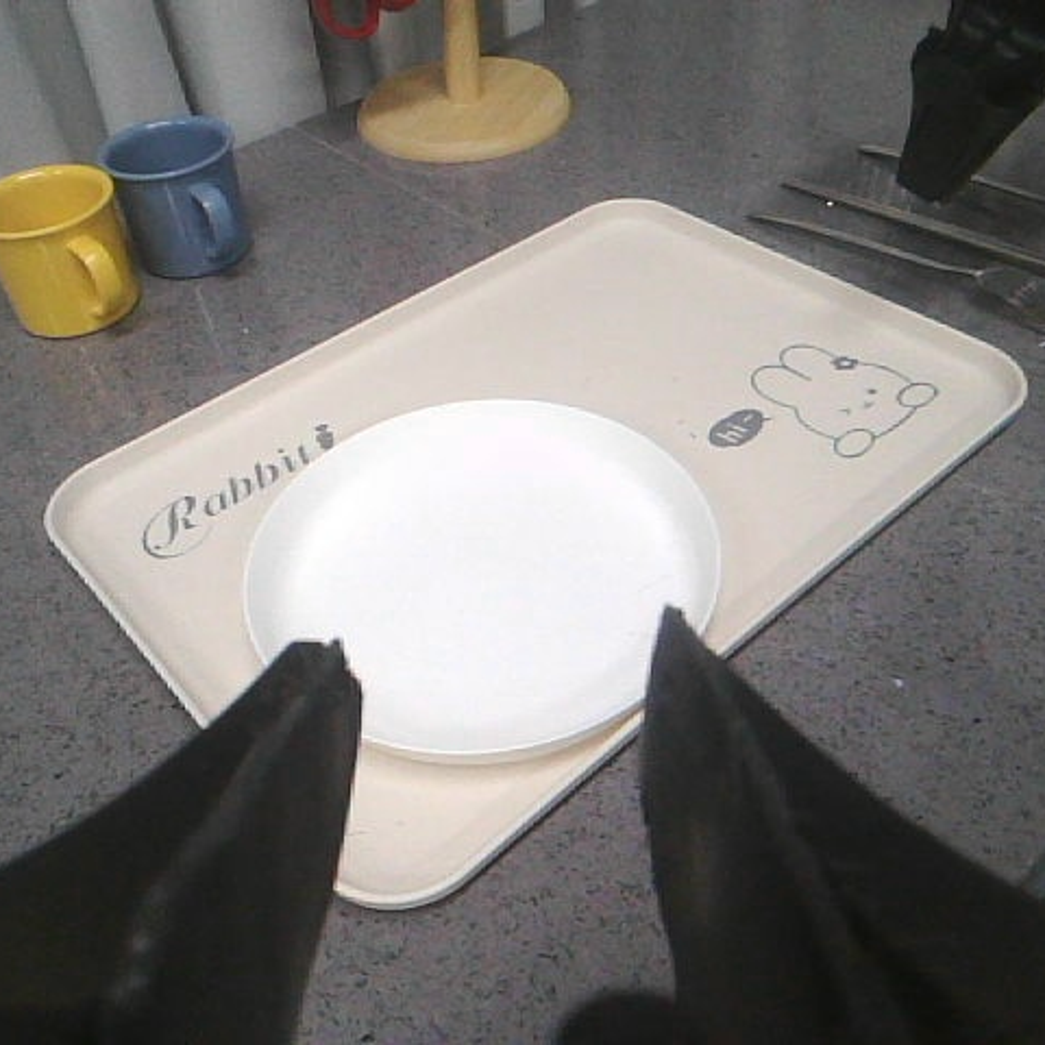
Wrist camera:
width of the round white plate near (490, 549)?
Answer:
The round white plate near (490, 549): about 17.8 centimetres.
